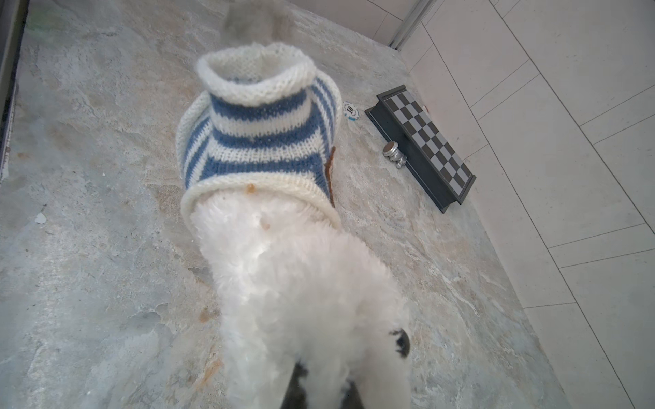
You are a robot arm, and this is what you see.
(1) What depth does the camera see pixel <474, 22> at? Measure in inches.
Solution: 21.2 inches
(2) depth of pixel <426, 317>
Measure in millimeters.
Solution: 335 millimeters
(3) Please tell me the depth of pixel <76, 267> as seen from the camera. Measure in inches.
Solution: 7.3 inches
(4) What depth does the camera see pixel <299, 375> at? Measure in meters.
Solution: 0.069 meters
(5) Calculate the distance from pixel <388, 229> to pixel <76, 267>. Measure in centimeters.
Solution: 35.8 centimeters
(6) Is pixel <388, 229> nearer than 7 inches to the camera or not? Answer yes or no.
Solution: No
